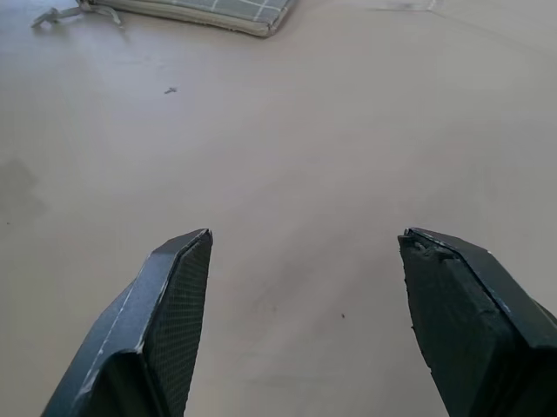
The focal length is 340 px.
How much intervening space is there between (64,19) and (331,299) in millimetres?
386

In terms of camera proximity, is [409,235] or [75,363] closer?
[75,363]

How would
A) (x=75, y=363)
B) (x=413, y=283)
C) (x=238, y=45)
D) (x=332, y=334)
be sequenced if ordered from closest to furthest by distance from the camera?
(x=75, y=363) < (x=413, y=283) < (x=332, y=334) < (x=238, y=45)

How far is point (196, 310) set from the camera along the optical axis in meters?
0.09

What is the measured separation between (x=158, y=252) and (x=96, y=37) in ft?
1.06

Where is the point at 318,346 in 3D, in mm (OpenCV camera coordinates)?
(17, 53, 132)

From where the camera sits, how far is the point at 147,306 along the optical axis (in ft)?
0.21

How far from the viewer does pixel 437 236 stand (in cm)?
8.5

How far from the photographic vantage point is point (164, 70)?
276 millimetres

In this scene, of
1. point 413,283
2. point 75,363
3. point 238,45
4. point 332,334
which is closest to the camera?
point 75,363

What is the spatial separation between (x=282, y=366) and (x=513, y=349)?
0.290 ft

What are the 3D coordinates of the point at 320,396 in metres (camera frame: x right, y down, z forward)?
(0.016, 0.066, 0.119)

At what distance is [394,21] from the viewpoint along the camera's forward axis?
30.0cm

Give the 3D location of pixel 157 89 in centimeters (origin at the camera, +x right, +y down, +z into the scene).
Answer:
(-8.9, -9.1, 26.2)

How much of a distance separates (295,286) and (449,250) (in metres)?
0.08

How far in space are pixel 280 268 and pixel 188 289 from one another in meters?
0.08

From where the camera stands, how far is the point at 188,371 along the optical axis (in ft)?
0.25

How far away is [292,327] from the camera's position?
0.455ft

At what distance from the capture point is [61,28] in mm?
333

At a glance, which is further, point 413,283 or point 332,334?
point 332,334

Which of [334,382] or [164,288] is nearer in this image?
[164,288]

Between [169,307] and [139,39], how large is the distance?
314 mm

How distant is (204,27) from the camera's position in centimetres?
31.1
